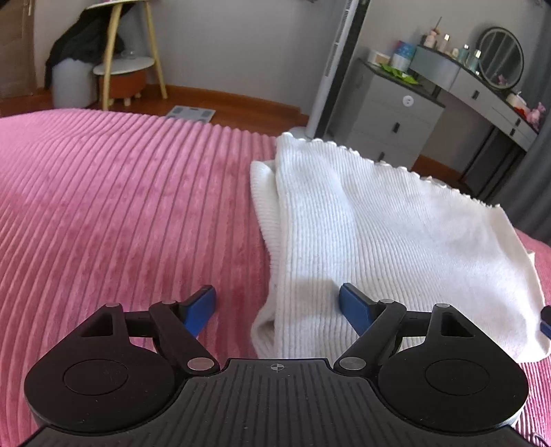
> How far does the pink ribbed bedspread at <121, 206> lie from the point of view of this shot?
A. 7.6 in
B. 3.2 in
C. 5.0 in
A. 7.6 in
> How far does the tower fan at <336, 69> lie from the point of view of this shot?
A. 86.0 in
B. 9.2 in
C. 40.9 in
D. 19.4 in
C. 40.9 in
> How far does point <85, 80> lie from the point of view of this shot?
A. 21.5 in
B. 39.6 in
B. 39.6 in
> How far does the yellow-legged stand at <109, 48> lie from the point of view of this shot?
A. 32.9 in
B. 47.0 in
A. 32.9 in
> How far does point <109, 174> lie from the point of view of this shot?
A. 8.3 in
B. 51.5 in
C. 15.3 in
D. 28.0 in
A. 8.3 in
> How far does point <478, 155> lie from the point of view of this shot?
A. 55.6 in
B. 25.5 in
A. 55.6 in
> Checking: how far is point <410, 69> from my camera right now?
A. 83.4 in
B. 42.1 in
B. 42.1 in
